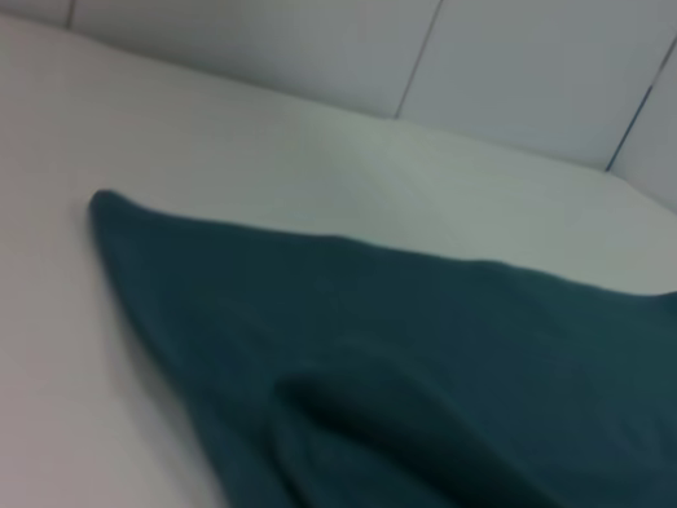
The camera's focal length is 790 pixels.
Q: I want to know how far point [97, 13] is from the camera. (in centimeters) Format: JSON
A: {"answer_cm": 82.6}
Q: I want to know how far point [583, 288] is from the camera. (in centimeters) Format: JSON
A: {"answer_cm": 66.2}
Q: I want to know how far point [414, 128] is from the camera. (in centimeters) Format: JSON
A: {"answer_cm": 99.5}
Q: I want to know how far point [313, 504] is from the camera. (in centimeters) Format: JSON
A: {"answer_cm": 31.7}
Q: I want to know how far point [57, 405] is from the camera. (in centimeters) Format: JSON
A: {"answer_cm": 32.1}
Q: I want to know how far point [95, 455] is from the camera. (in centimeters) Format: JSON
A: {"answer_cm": 30.4}
